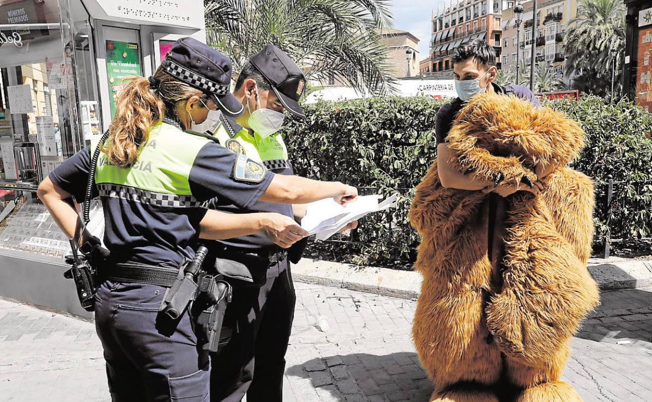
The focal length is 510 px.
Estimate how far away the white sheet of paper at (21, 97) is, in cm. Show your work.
Edge pixels: (20, 84), (20, 114)
Actual size ≈ 29.2 cm
Apparent size = 114 - 84 = 30 px
Distance from the camera = focal length × actual size / apparent size = 510 × 29.2 / 30 = 496.4 cm
